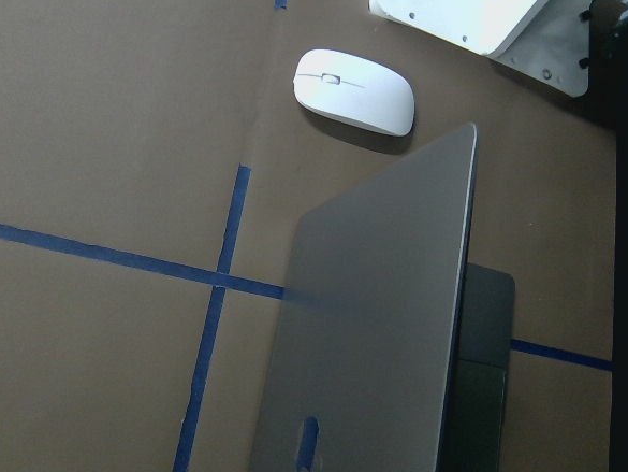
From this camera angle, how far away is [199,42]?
39.3cm

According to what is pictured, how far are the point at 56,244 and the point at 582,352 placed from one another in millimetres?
465

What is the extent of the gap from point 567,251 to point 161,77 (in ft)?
1.33

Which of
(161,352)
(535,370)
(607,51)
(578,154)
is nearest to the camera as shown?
(161,352)

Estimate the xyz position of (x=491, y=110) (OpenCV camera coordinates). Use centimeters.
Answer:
(17.3, -12.3, 48.9)

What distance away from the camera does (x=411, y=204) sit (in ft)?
0.78

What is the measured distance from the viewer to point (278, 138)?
0.40 metres

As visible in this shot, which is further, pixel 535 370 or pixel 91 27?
pixel 535 370

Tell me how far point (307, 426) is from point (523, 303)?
10.87 inches

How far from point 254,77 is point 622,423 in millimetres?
460

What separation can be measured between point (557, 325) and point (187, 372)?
1.124 feet

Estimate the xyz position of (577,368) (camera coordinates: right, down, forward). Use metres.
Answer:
(0.249, 0.125, 0.475)

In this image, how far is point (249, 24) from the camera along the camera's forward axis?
0.41 m

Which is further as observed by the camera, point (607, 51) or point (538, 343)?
point (607, 51)

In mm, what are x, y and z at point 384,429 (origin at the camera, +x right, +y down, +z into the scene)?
(29, 79, 205)

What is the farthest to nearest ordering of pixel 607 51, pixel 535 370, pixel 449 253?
1. pixel 607 51
2. pixel 535 370
3. pixel 449 253

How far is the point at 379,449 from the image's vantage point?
204mm

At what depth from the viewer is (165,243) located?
358mm

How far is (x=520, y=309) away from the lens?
0.46 meters

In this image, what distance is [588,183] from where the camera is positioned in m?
0.52

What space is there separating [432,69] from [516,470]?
366 millimetres

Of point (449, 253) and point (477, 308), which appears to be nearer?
point (449, 253)

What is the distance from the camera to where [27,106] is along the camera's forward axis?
34.0cm
